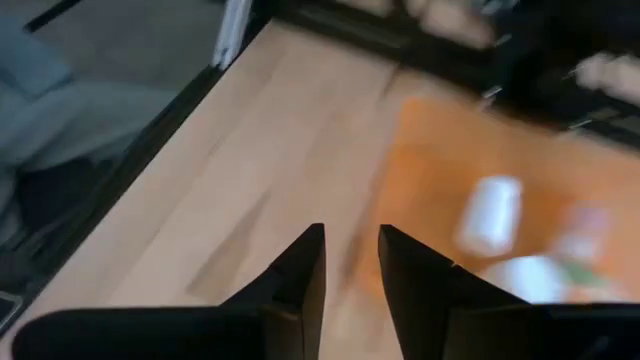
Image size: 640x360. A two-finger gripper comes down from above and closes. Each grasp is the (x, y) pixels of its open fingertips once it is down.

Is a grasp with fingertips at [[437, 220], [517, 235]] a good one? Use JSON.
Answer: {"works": true}

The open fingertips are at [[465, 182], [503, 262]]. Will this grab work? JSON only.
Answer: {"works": false, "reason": "blocked"}

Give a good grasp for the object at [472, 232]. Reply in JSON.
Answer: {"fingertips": [[435, 211], [524, 225]]}

